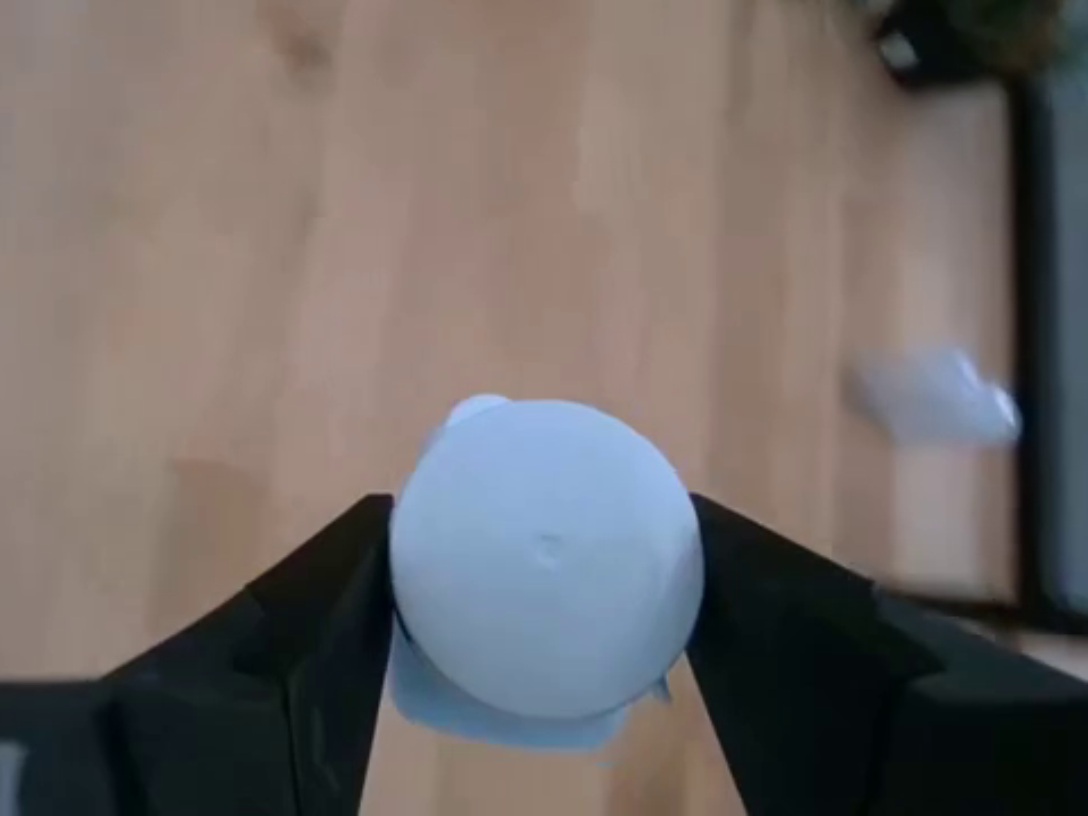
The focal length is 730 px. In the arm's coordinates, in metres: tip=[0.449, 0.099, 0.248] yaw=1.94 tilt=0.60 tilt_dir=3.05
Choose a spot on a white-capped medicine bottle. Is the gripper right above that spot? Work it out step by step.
White-capped medicine bottle: at (547, 556)
Spot straight below the gripper: (519, 526)
Gap right in the image: about -0.005 m (measured in the arm's xy plane; from this camera angle, the point appears right of the landing spot)
Gap up in the image: about -0.004 m
Image right, in the arm's axes = (cos(yaw), sin(yaw)) = (cos(1.94), sin(1.94)) = (-0.361, 0.933)
Image up, in the arm's axes = (-sin(yaw), cos(yaw)) = (-0.933, -0.361)
Move = gap right * image right + gap up * image up = -0.005 * (-0.361, 0.933) + (-0.004) * (-0.933, -0.361) = (0.006, -0.003) m
New position = tip + move = (0.449, 0.099) + (0.006, -0.003) = (0.455, 0.096) m
Length of the move = sqrt(0.006^2 + (-0.003)^2) = 0.007 m
Lined up (within 0.02 m)? 0.007 < 0.02, so yes
